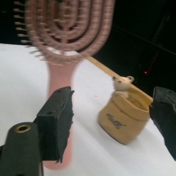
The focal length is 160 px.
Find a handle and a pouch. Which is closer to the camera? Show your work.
Handle: at (60, 78), depth ≈ 15.2 cm
Pouch: at (123, 119), depth ≈ 25.7 cm
Depths: 15.2 < 25.7
Closer to the camera: handle
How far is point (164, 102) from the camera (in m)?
0.085
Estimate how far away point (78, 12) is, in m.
0.134
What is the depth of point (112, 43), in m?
1.834
